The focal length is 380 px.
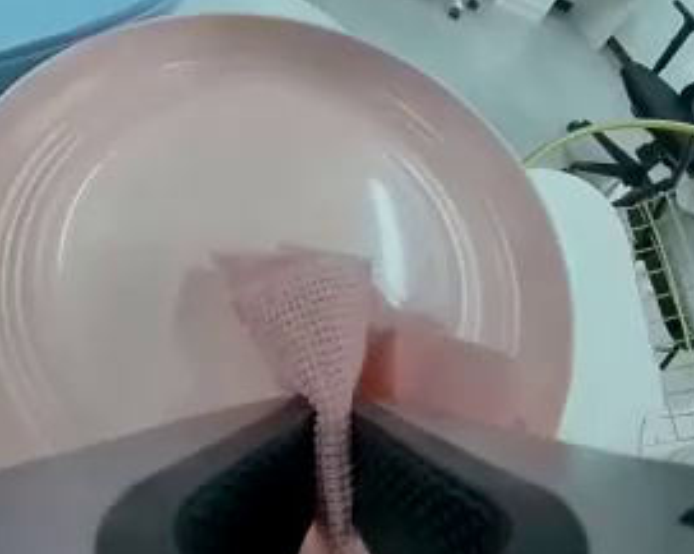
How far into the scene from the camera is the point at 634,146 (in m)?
1.74

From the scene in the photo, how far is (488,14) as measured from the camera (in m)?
1.86

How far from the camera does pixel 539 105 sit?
1.57m

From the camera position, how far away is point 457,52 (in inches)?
60.59

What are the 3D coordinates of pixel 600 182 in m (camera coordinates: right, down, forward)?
(1.110, -0.373, 1.486)

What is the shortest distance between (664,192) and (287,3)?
83.2cm

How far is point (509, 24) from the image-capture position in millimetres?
1892

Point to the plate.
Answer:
(116, 233)

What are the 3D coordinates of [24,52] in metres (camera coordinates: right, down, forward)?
(-0.141, -0.092, 0.117)

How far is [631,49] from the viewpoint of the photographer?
2.28m

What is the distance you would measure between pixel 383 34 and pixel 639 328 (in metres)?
1.44

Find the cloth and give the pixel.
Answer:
[315, 325]

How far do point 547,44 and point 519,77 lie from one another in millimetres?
671

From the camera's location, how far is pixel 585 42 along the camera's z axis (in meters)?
2.25

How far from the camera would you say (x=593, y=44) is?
228.3cm
